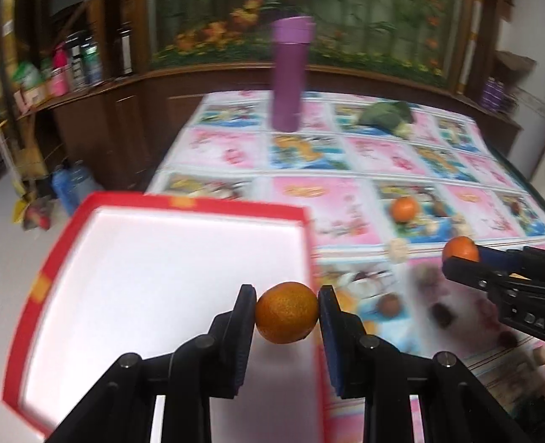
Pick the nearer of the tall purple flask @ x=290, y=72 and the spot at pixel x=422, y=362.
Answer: spot at pixel x=422, y=362
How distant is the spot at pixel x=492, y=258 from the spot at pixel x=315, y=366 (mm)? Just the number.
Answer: 168
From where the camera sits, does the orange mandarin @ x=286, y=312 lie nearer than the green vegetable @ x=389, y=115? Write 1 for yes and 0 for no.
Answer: 1
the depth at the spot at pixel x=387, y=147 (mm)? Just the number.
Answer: 460
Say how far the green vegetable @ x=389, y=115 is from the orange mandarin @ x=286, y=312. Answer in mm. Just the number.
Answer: 527
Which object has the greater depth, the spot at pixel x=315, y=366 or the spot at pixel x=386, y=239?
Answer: spot at pixel x=386, y=239
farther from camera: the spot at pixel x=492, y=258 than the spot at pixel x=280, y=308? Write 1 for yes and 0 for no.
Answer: 1
